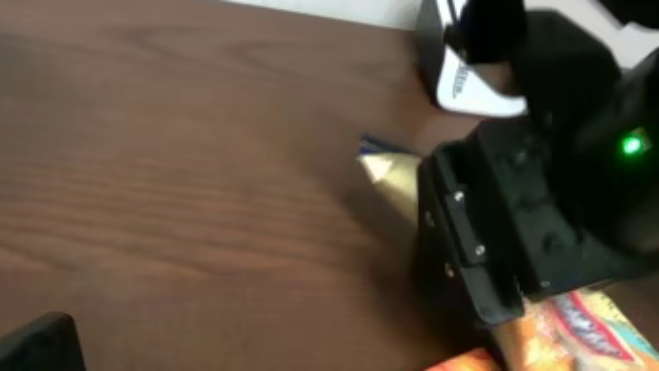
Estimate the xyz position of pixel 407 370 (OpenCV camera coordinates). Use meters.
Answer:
(0.038, 0.088, 0.305)

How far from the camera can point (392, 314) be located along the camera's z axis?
0.330 metres

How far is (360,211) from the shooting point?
388 millimetres

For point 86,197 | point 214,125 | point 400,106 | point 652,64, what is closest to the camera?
point 652,64

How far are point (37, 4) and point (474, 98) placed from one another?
0.356m

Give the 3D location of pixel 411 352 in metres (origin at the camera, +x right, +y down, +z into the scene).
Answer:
(0.041, 0.082, 0.314)

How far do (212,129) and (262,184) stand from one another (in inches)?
2.38

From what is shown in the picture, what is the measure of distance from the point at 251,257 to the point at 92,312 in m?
0.083

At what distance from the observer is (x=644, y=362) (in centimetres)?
26.6

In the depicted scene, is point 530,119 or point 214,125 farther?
point 214,125

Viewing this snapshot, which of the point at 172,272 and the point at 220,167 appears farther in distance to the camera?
the point at 220,167

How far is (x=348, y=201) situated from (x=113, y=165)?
14.1 cm

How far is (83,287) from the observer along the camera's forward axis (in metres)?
0.300

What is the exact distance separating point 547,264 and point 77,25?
1.341ft

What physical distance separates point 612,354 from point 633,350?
0.015 m

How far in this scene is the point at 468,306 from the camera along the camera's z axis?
0.233 metres

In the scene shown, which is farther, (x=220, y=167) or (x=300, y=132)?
(x=300, y=132)

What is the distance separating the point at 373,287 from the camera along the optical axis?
1.122 ft

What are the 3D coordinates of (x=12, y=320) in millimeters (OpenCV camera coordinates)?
(-135, 57, 279)

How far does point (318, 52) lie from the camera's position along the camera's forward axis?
0.539m

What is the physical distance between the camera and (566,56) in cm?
22.7

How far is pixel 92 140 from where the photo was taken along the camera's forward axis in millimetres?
381

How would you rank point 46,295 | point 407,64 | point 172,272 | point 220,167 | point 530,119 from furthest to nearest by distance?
1. point 407,64
2. point 220,167
3. point 172,272
4. point 46,295
5. point 530,119
